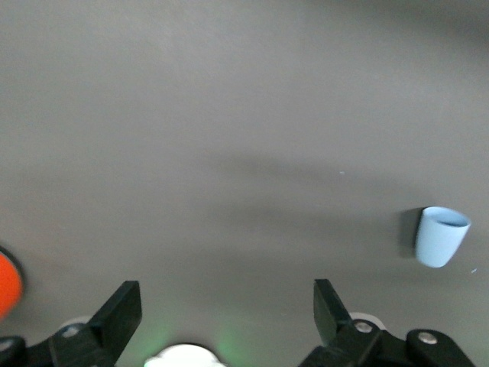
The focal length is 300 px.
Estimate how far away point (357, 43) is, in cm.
49.0
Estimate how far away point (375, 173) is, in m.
0.57
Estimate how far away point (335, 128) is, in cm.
53.6
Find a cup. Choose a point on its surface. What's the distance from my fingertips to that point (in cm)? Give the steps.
Where the fingertips would meet: at (228, 298), depth ≈ 16.4 cm
Cup: at (444, 227), depth ≈ 54.4 cm
Ahead = object depth − fingertip depth = 54.4 − 16.4 = 38.0 cm
Right of the fingertips ≈ 37.6 cm
Down from the fingertips ≈ 1.3 cm
Straight-line distance = √(ahead² + right² + down²) = √(38.0² + 37.6² + 1.3²) = 53.5 cm
